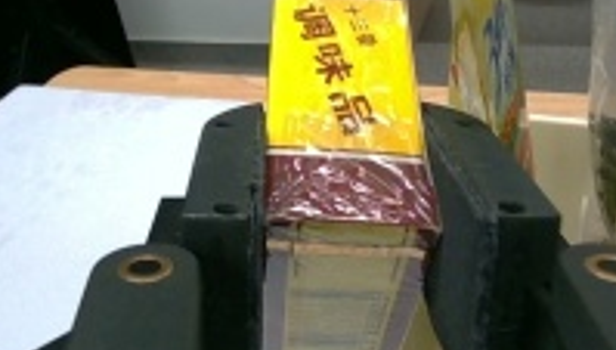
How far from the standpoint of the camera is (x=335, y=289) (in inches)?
3.75

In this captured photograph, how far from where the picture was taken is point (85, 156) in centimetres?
46.7

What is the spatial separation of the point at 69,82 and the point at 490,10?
19.57 inches

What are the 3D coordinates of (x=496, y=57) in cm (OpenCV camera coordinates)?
(4.4, -2.8, 15.8)

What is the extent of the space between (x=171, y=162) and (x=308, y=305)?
14.10 inches

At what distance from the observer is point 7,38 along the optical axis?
4.868 ft

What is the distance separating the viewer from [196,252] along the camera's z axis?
0.251 feet

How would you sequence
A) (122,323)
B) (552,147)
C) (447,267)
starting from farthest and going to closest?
1. (552,147)
2. (447,267)
3. (122,323)

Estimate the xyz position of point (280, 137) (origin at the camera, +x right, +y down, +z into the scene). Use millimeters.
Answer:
(-4, -5, 95)

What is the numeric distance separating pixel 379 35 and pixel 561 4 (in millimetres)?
1771

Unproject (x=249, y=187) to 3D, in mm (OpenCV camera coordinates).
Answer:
(-7, 1, 82)

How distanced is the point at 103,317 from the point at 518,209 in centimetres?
4.7

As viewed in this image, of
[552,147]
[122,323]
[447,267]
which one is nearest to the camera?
[122,323]

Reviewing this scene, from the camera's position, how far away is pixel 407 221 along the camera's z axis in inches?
3.45

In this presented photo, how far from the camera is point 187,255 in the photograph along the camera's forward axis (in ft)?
0.24

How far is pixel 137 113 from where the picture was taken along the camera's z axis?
49.8 centimetres

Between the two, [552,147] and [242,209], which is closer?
[242,209]

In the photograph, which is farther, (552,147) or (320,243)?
(552,147)

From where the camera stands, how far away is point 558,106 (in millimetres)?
454

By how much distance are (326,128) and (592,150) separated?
164mm

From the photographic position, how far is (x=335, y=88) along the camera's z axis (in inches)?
4.16

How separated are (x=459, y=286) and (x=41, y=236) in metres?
0.37

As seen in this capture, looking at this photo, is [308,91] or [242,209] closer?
[242,209]
